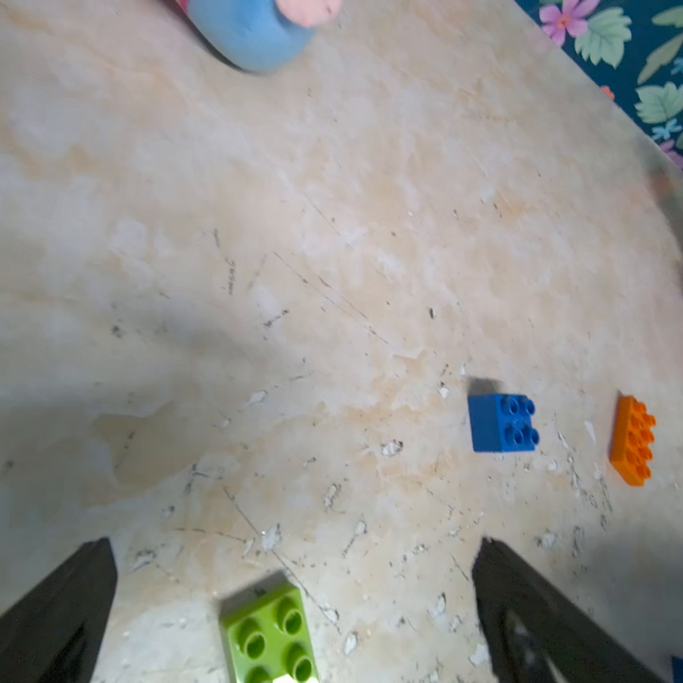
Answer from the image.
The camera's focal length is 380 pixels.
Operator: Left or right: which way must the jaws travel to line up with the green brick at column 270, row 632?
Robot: left
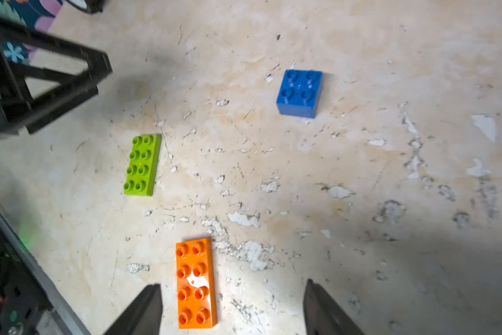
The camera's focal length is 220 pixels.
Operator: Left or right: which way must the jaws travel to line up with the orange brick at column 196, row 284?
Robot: left
